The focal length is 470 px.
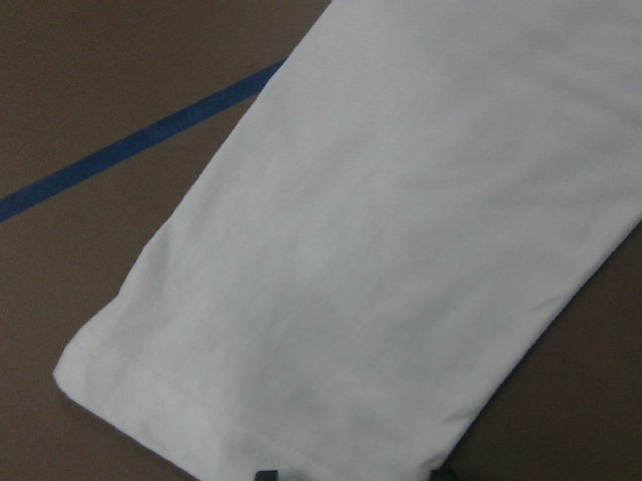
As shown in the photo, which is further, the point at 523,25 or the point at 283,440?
the point at 523,25

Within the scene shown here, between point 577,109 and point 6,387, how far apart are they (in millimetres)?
245

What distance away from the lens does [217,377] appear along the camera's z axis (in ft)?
0.527

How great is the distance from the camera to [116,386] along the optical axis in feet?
0.529

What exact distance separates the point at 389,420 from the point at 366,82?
0.134m

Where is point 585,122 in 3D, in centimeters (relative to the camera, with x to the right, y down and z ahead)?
(10.6, -4.8, 18.6)

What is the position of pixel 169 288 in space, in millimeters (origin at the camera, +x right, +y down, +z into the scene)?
(-57, 17, 173)

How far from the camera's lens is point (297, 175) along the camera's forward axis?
0.186m

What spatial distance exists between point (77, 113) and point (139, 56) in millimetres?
37

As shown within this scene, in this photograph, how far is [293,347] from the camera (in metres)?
0.163

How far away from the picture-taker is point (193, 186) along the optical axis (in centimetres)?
18.7

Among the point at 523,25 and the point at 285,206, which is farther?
the point at 523,25

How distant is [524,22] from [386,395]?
169 millimetres

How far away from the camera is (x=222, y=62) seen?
20.6 centimetres

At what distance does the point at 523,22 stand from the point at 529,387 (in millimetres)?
153

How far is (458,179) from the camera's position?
7.15 inches

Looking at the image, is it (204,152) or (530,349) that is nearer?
(530,349)

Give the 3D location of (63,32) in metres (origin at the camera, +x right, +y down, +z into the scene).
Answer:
(-0.120, -0.098, 0.216)

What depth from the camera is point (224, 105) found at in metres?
0.199

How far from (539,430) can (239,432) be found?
0.327ft

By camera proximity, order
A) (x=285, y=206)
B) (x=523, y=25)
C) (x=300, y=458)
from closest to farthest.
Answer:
(x=300, y=458)
(x=285, y=206)
(x=523, y=25)

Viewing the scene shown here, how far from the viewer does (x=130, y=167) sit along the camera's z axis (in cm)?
19.3

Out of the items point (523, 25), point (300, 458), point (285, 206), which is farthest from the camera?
point (523, 25)
